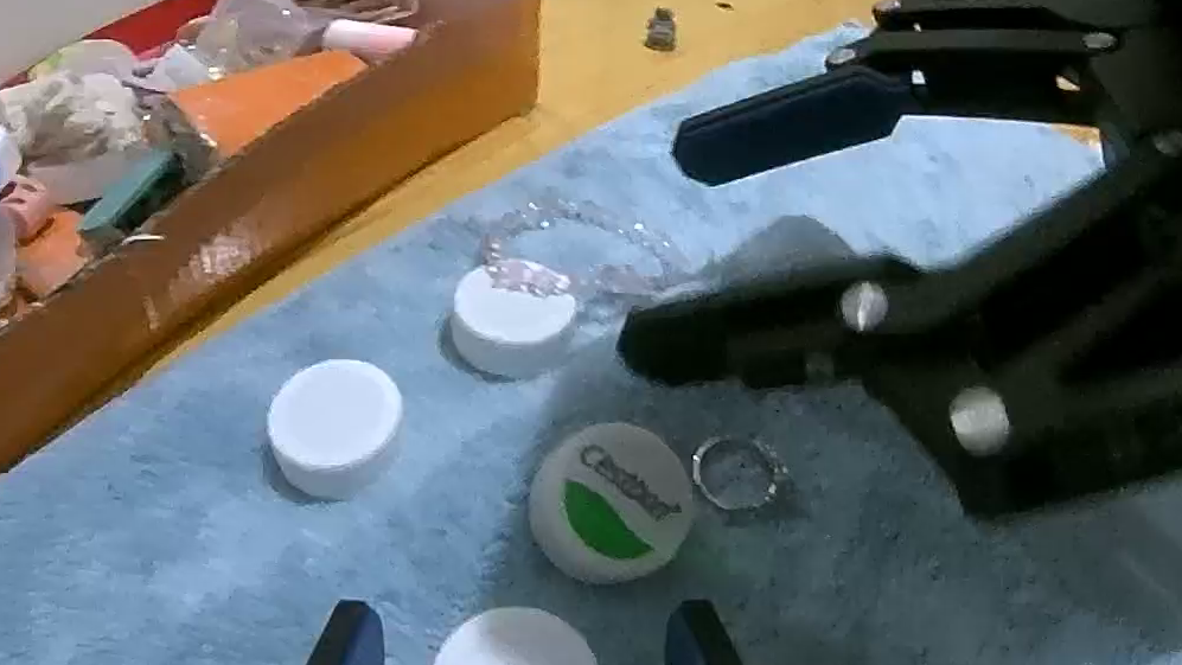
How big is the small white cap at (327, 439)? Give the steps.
True size: about 3.2 cm
Edges: (310, 494), (353, 360)
Apparent size = sqrt((353 - 310)^2 + (494 - 360)^2) = 141 px
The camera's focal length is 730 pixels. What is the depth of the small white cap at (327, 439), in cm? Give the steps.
Depth = focal length * true size / apparent size = 730 * 3.2 / 141 = 16.6 cm
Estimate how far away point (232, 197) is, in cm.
17.0
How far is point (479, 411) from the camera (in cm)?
17.3
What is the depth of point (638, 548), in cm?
13.9
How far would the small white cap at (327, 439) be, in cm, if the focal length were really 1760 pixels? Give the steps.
Depth = focal length * true size / apparent size = 1760 * 3.2 / 141 = 39.9 cm
